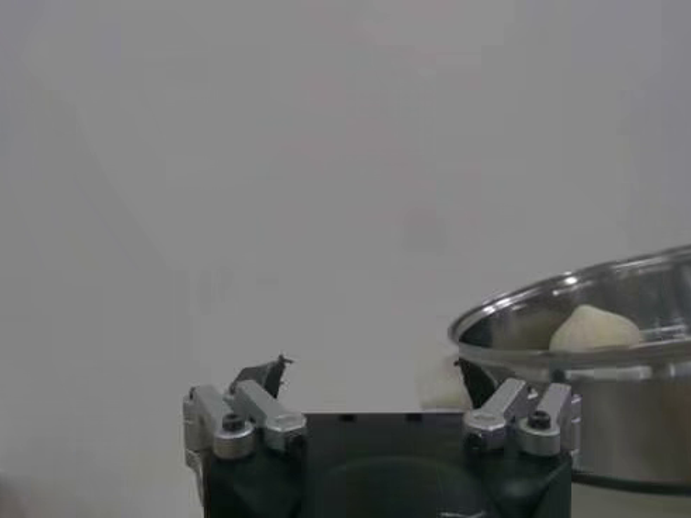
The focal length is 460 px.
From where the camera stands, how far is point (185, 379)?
0.630 m

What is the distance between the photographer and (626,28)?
626 millimetres

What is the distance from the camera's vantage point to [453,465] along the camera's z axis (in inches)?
5.55

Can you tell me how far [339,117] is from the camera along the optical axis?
2.036 feet

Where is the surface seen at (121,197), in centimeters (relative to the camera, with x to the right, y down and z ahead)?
(-29.7, -8.1, 61.5)

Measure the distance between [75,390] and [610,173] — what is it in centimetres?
79.1

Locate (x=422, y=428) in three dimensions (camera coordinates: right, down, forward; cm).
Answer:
(2.8, 6.1, 16.6)

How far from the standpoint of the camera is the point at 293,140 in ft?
2.033

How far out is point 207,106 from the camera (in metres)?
0.613

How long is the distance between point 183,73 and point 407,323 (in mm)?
447

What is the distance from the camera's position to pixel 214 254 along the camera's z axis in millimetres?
624

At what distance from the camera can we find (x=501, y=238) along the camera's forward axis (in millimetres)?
635

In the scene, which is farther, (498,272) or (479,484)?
(498,272)

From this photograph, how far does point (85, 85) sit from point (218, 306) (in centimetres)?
33.8

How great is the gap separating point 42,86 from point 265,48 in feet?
0.968

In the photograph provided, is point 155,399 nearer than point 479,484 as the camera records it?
No

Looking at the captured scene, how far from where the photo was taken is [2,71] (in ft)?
1.971

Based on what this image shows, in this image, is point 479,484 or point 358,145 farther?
point 358,145

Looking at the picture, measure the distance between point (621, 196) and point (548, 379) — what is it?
0.500 metres

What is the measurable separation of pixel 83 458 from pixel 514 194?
0.692m

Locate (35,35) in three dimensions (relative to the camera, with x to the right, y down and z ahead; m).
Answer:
(-0.403, -0.290, 0.600)
